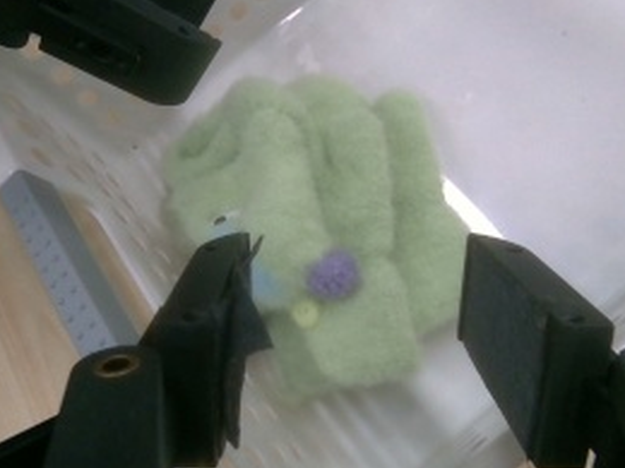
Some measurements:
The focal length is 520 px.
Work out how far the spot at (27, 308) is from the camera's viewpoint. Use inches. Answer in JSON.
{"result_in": 9.5}

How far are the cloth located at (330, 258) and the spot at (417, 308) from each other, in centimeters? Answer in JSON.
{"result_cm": 3.5}

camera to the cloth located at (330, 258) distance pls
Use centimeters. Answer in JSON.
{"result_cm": 15.8}

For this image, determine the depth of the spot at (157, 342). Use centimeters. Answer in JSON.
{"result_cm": 7.0}

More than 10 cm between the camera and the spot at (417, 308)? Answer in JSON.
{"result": true}

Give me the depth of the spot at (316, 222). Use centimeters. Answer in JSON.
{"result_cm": 15.9}

